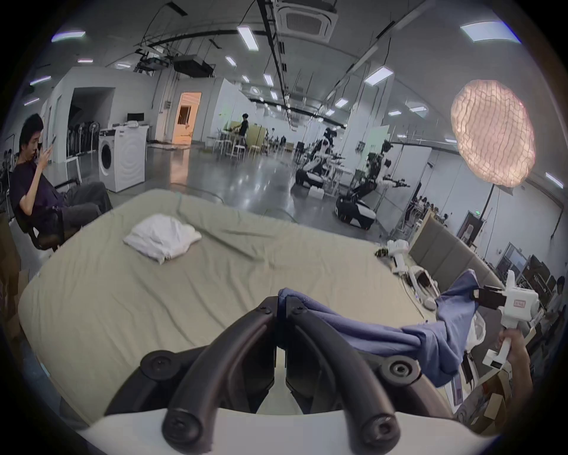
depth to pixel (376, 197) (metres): 3.50
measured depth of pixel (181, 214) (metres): 0.74
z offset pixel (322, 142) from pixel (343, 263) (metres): 2.69
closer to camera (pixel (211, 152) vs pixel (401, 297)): pixel (401, 297)
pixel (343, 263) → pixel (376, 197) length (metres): 3.42
